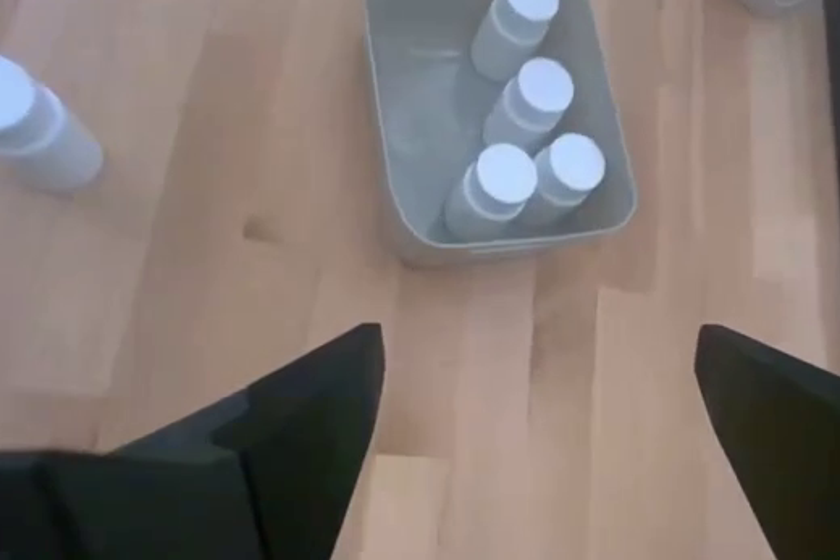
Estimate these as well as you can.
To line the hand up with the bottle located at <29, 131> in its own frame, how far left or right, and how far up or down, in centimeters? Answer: Left: 22.0 centimeters, up: 3.4 centimeters.
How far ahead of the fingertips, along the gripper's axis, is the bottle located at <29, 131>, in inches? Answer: 5.7 inches.
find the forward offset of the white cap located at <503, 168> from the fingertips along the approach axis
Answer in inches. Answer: 7.7 inches.
